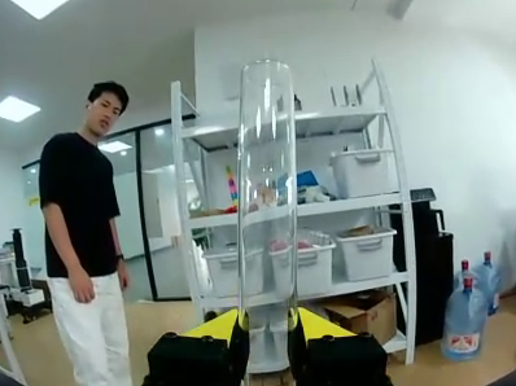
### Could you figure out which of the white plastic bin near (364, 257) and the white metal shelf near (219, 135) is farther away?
the white metal shelf

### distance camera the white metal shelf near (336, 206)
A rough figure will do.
1312 millimeters

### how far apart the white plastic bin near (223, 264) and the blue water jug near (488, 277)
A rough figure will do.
1757 millimeters

